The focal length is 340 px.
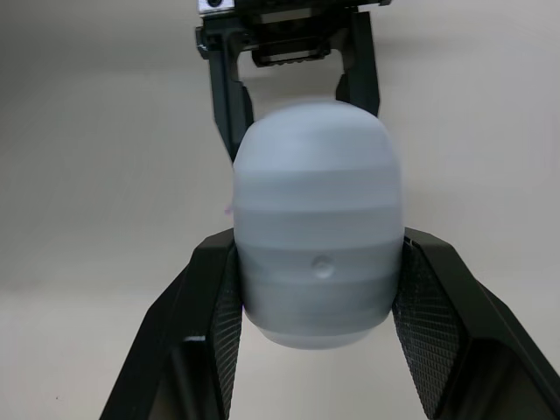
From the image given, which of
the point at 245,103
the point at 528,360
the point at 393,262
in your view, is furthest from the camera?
the point at 245,103

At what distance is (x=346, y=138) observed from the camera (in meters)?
0.07

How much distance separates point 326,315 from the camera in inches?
3.01

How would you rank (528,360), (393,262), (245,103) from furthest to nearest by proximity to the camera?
(245,103), (393,262), (528,360)

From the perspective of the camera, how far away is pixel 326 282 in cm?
7.5

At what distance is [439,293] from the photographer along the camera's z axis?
6.4cm

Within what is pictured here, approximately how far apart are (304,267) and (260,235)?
12 mm

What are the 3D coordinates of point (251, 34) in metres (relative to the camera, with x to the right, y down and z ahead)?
(-0.014, -0.080, 0.155)

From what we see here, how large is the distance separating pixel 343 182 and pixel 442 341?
1.42 inches

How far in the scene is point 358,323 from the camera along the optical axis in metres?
0.08

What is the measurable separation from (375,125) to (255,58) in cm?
12.1

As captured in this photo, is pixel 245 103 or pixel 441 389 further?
pixel 245 103

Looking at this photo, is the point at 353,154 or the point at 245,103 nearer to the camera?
the point at 353,154

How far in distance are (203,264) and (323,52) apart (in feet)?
0.48

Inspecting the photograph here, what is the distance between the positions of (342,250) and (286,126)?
0.100 feet

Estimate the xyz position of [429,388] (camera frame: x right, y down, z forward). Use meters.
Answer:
(0.030, 0.036, 0.069)

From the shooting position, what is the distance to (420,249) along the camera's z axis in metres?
0.07

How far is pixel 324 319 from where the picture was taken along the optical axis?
0.252ft

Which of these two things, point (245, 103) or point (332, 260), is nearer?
point (332, 260)

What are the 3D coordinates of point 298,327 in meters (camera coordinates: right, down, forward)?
(0.004, 0.027, 0.078)

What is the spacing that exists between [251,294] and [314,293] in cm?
1.6

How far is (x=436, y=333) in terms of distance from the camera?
0.216 feet

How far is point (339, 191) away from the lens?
0.07 metres
